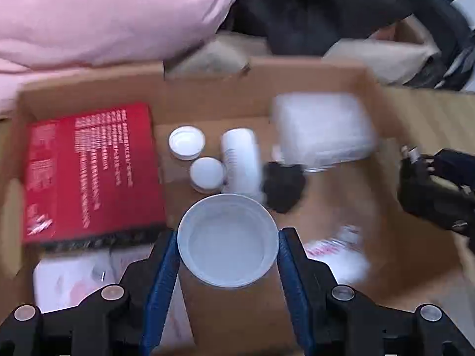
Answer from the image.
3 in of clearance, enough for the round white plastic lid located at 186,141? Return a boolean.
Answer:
True
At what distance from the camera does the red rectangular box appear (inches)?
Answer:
Around 7.4 in.
